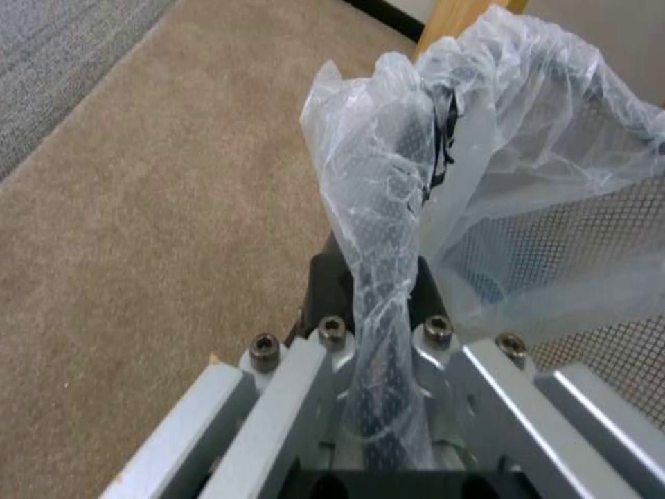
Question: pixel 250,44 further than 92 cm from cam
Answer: no

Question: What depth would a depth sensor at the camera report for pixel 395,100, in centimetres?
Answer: 11.1 cm

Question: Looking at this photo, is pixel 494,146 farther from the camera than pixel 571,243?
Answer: no

